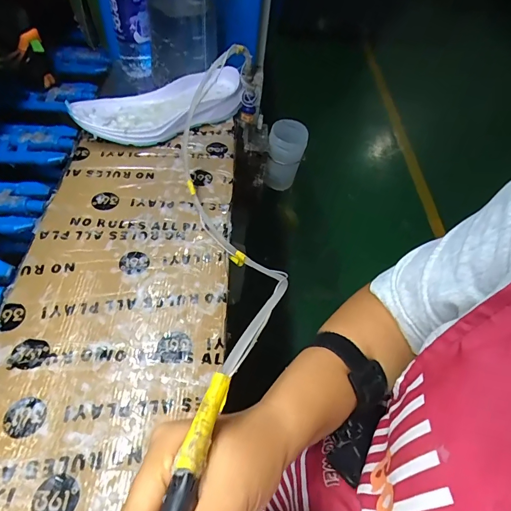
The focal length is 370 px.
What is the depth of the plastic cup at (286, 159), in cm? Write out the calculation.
Opposite edges: (294, 120), (272, 189)
Physical size ≈ 14.6 cm
Apparent size = sqrt((294 - 272)^2 + (189 - 120)^2) = 72 px
Distance from the camera = focal length * physical size / apparent size = 370 * 14.6 / 72 = 75.0 cm
